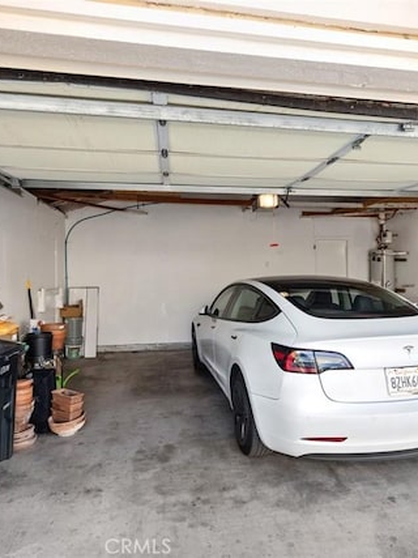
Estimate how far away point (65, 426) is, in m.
3.027
